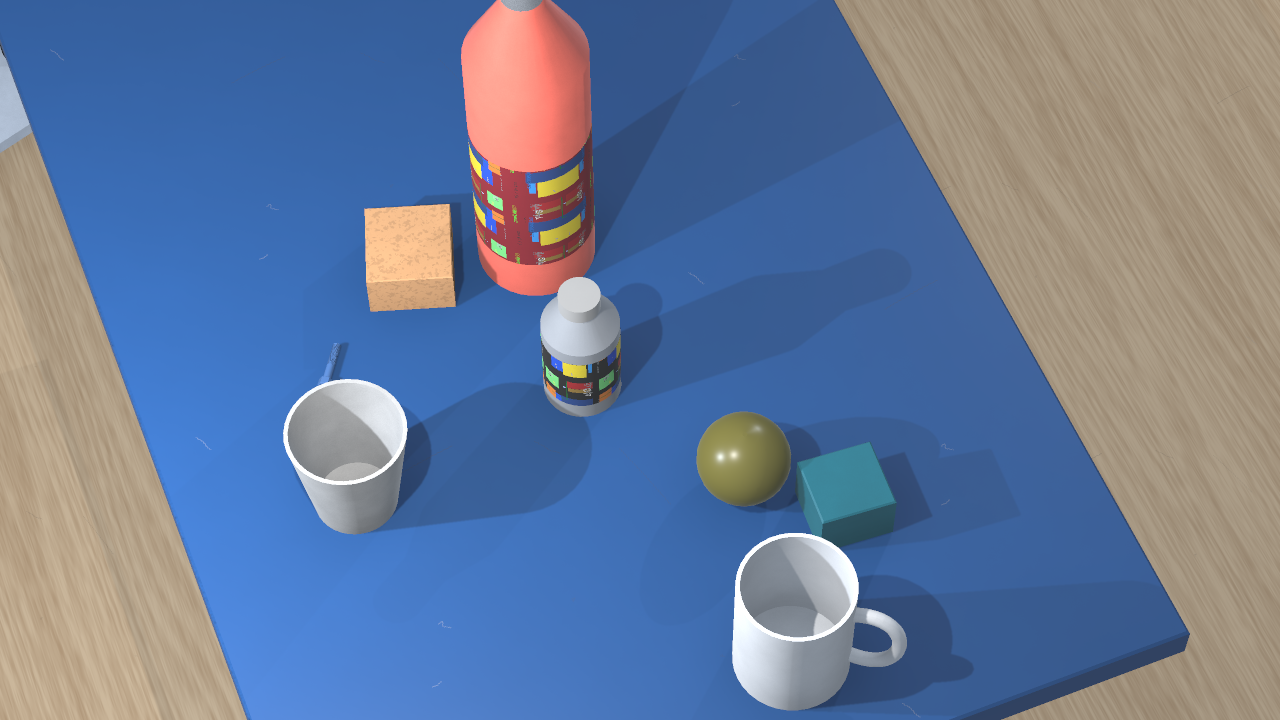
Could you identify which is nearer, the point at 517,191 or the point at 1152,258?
the point at 517,191

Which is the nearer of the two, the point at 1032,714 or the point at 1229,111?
the point at 1032,714

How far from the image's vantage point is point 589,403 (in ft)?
7.10

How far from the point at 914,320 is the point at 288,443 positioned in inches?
18.85

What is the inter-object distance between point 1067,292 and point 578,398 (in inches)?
43.58

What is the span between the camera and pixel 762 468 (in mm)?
2090

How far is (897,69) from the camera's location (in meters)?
3.31

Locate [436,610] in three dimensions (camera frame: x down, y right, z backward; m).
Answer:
(0.174, -0.141, -2.095)

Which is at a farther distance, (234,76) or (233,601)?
(234,76)

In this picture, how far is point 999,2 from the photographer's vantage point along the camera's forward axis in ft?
11.01

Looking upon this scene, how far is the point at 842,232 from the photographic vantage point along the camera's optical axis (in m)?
2.27

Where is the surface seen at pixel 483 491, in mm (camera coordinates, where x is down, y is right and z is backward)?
(94, -111, -2146)

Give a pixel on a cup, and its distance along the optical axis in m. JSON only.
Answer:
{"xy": [348, 452], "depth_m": 2.146}

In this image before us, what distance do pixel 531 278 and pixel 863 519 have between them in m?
0.32

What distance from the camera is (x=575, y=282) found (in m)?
2.10

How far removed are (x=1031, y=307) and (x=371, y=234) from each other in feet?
3.61

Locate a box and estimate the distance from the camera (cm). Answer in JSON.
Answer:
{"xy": [409, 257], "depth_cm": 220.8}

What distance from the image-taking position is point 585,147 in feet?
6.97

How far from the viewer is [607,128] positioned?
2320mm
